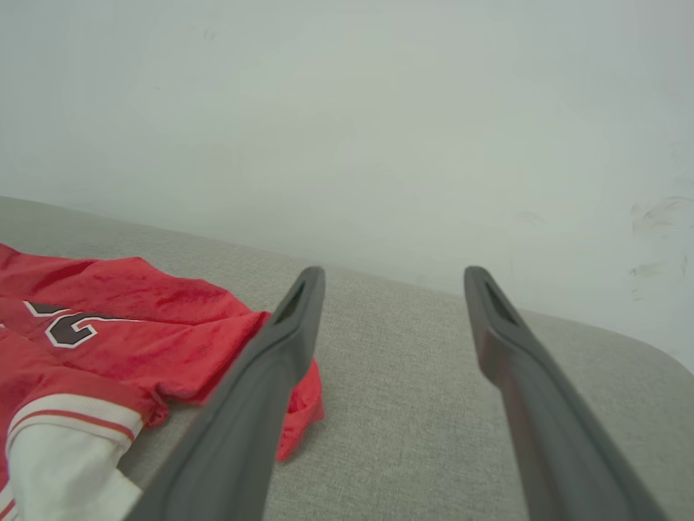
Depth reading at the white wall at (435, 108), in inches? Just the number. 20
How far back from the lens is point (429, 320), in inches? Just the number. 15
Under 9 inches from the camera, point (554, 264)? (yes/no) No
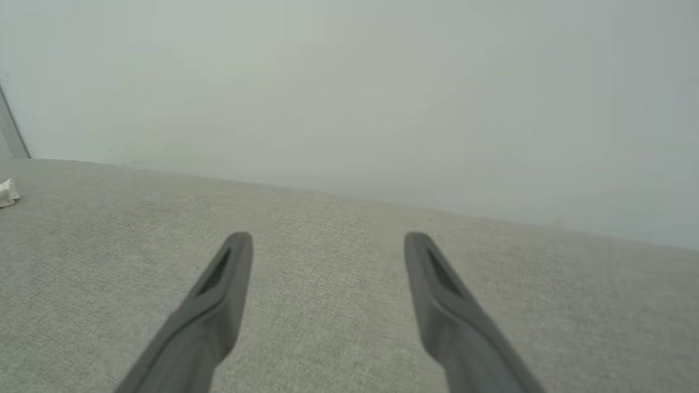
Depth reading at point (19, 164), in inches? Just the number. 19
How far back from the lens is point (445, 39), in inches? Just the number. 18
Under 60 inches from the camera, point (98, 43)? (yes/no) Yes
